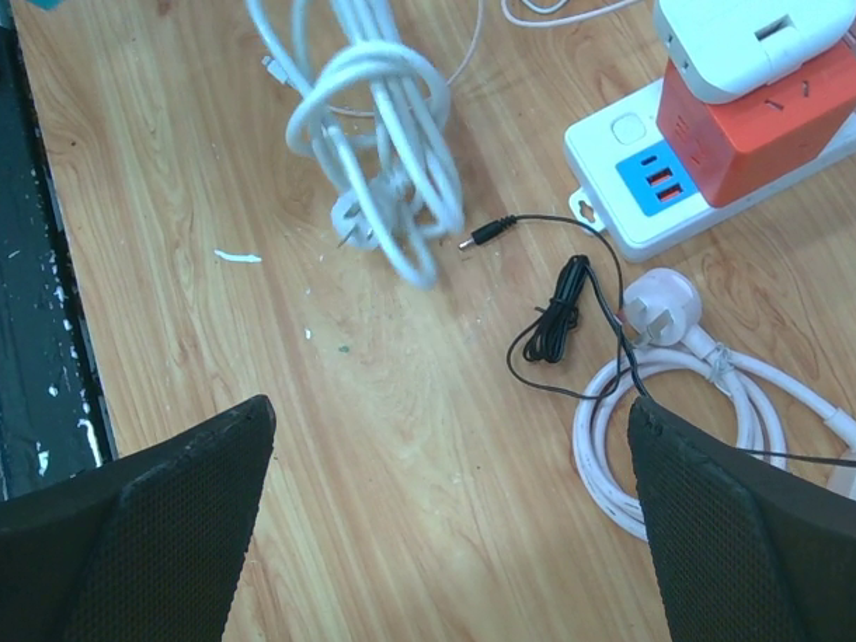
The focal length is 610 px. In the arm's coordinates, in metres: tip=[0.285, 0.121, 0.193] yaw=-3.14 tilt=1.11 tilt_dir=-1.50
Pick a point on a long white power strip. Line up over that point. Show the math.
Long white power strip: pixel (616, 136)
Going straight down, the gripper lands at: (509, 448)
Error right in the picture ≈ 0.060 m
Error up in the picture ≈ 0.158 m
Picture right, in the arm's axes = (cos(yaw), sin(yaw)) = (cos(-3.14), sin(-3.14)) = (-1.000, -0.002)
Picture up, in the arm's axes = (-sin(yaw), cos(yaw)) = (0.002, -1.000)
Move = error right · picture right + error up · picture up = 0.060 · (-1.000, -0.002) + 0.158 · (0.002, -1.000) = (-0.060, -0.158) m
New position = tip + move = (0.285, 0.121) + (-0.060, -0.158) = (0.225, -0.037) m
Length of the move = √((-0.060)² + (-0.158)²) = 0.169 m
Lined up already (within 0.02 m)? 0.169 ≥ 0.02, so no
